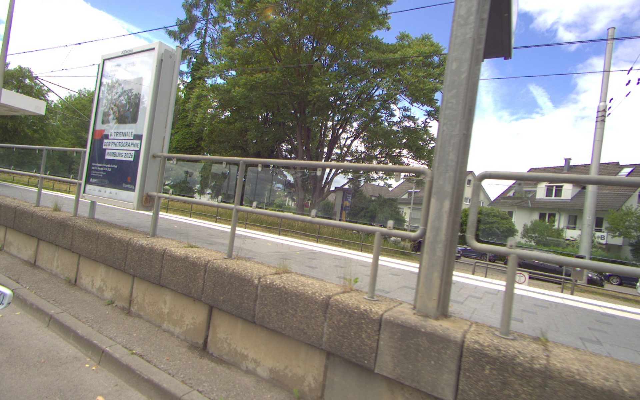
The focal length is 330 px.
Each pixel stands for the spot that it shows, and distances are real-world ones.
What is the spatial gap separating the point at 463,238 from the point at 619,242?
3680 cm

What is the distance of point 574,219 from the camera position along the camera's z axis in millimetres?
33427

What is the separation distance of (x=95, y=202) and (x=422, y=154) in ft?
48.9

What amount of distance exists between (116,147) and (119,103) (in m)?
0.51

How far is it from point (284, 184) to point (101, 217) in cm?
3728

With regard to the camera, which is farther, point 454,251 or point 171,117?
point 171,117

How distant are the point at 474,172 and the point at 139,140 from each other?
11.6 feet

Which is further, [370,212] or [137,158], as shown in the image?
[370,212]

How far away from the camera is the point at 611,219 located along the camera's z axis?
83.3ft

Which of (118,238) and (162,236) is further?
(162,236)

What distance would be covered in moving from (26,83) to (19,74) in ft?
22.2

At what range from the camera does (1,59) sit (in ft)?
20.6

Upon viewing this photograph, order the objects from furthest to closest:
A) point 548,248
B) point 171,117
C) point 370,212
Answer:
1. point 548,248
2. point 370,212
3. point 171,117

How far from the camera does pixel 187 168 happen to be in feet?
87.8

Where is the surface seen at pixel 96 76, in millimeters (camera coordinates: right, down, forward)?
(-2987, -1694, 4359)

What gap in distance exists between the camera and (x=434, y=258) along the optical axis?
6.65 feet

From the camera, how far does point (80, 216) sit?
4.67 metres

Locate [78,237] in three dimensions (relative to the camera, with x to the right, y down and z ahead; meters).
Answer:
(-2.91, 0.33, 3.94)

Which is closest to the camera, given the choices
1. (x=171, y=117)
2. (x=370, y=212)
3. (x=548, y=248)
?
(x=171, y=117)

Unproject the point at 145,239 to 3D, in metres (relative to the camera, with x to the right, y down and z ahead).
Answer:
(-1.91, 0.32, 3.57)

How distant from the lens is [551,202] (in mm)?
35070

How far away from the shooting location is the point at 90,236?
3.76 metres

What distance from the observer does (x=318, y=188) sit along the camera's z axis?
20.9 metres
